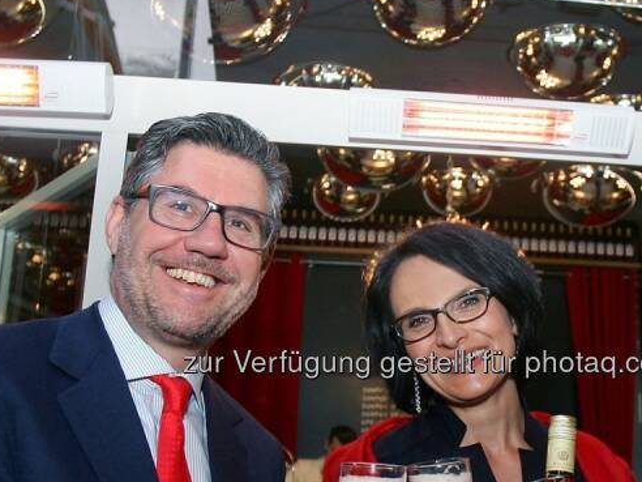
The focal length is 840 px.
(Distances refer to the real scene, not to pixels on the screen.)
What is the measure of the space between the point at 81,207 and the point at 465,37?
179 centimetres

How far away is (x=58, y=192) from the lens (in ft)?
9.47

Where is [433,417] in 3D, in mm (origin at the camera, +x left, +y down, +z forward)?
(-297, 464, 2185)

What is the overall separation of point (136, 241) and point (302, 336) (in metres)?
1.85

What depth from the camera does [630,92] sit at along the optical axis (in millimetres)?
4283

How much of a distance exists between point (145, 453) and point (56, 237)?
1518mm

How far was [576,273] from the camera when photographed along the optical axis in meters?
7.94

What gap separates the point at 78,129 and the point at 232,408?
52.1 inches

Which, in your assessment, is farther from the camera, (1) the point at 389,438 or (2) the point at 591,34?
(2) the point at 591,34

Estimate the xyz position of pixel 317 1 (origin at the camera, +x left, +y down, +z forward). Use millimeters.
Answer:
(6, -1031, 3699)

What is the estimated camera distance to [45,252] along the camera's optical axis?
9.41 ft

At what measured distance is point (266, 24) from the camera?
3.32 meters

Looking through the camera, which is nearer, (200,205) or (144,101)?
(200,205)

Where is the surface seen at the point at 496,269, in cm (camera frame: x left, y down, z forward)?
(-46, 8, 218)

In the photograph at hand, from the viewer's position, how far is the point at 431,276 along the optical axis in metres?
2.20

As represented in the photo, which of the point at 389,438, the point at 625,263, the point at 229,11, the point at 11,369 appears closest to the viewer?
the point at 11,369

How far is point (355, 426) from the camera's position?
7425 mm

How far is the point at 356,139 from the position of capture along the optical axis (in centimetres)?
283

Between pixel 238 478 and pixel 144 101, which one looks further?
pixel 144 101

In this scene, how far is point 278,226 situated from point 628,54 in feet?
9.90

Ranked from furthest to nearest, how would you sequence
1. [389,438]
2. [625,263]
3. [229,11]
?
1. [625,263]
2. [229,11]
3. [389,438]

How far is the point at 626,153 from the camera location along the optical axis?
2.77 m

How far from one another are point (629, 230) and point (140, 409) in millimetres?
7200
